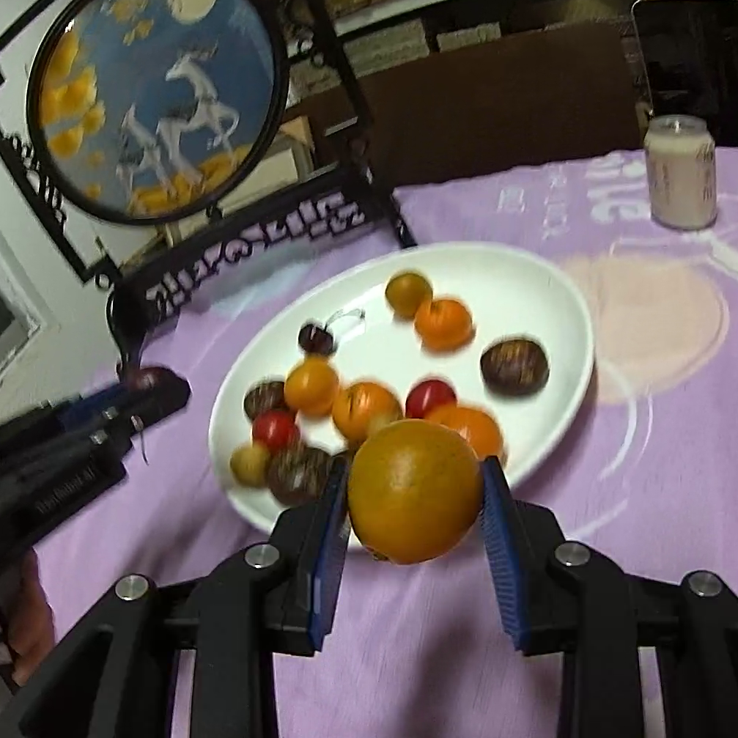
(1) Estimate the width of the orange at (415,481): is it below 50 mm? True or false?
Solution: true
(2) In the photo, is the white plate at (512,292) further right or further left than the black carved stand at (337,200)?
Solution: right
(3) Hey, can you tell me whether the white plate at (512,292) is closer to the camera or farther from it than the orange at (415,481)?
Solution: farther
(4) The black carved stand at (337,200) remains still. In the picture, must the orange at (415,481) travel down or up to get to it?
Solution: up
